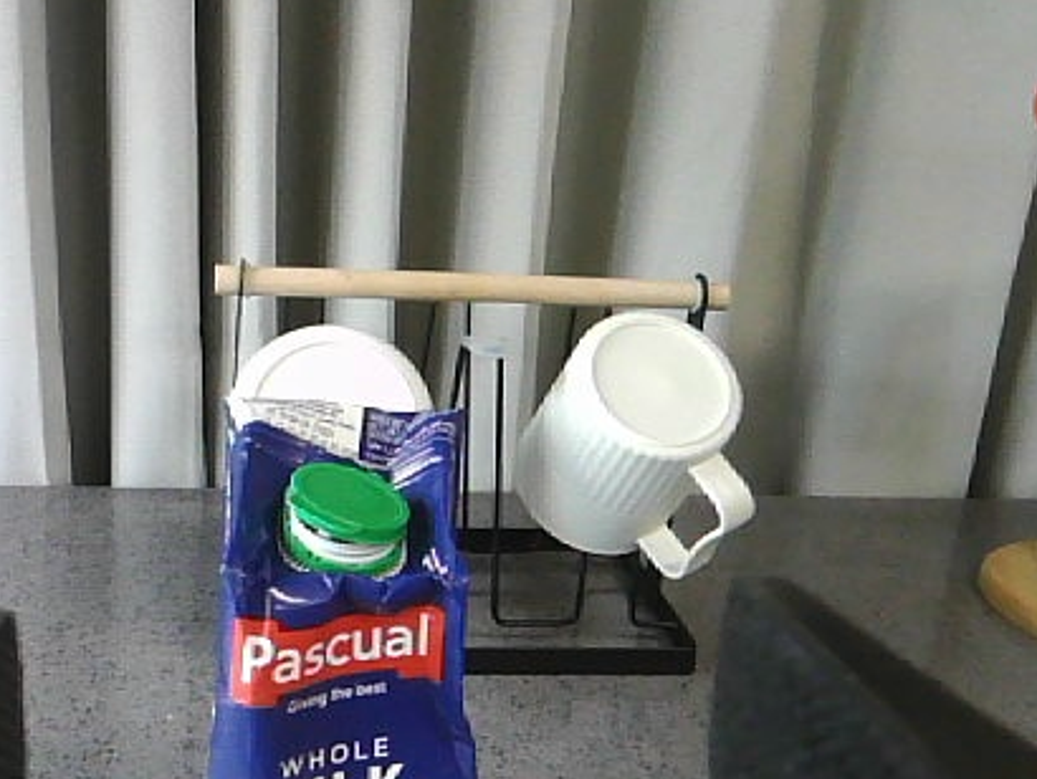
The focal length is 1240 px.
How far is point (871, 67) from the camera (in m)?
0.749
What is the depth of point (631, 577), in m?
0.666
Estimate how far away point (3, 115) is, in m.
0.683
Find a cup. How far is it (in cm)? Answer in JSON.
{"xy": [638, 416], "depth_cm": 53.1}
